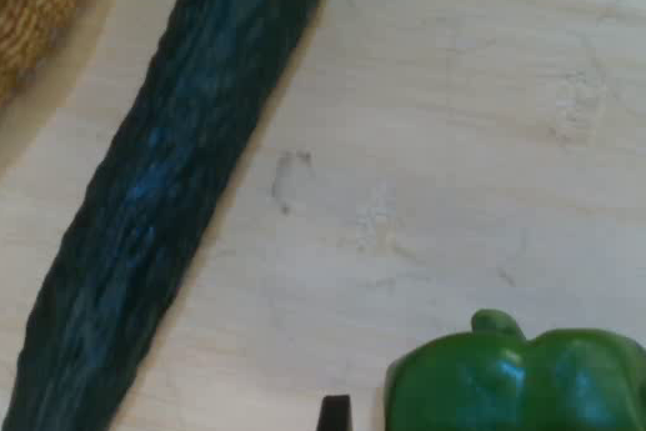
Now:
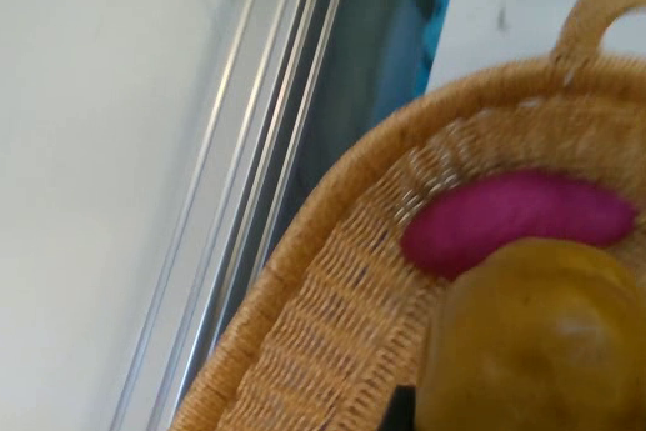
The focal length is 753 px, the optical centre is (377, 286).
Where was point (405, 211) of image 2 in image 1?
out of view
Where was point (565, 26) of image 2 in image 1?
out of view
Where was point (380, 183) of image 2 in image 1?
out of view
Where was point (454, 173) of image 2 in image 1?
out of view
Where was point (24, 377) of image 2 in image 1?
out of view
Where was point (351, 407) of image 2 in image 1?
out of view
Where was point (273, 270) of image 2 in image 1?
out of view
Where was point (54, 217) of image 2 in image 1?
out of view
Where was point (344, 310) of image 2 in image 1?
out of view
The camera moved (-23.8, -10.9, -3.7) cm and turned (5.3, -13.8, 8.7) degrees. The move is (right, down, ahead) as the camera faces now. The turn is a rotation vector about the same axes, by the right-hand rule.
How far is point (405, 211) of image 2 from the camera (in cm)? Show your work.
Same point in image 1: out of view, so can't triangulate
Depth by eye ≈ 41.3 cm
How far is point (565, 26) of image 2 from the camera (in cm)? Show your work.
Same point in image 1: out of view, so can't triangulate
Depth by eye ≈ 33.7 cm
